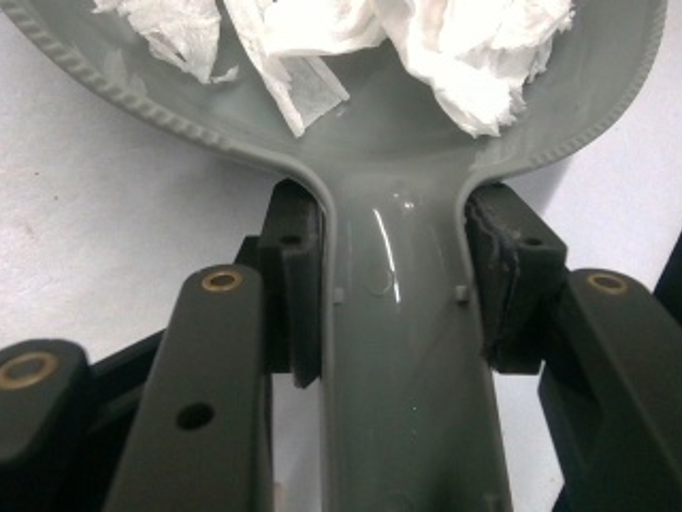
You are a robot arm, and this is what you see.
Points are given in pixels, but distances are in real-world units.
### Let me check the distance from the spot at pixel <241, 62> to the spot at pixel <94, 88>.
Roughly 4 cm in a straight line.

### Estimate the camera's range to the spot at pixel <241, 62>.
I'd say 12 cm.

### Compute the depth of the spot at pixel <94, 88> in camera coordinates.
9 cm or so.

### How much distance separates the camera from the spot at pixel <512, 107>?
Its depth is about 12 cm.

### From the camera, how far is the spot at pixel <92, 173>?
Around 12 cm.

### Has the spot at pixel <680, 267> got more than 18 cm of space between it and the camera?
yes

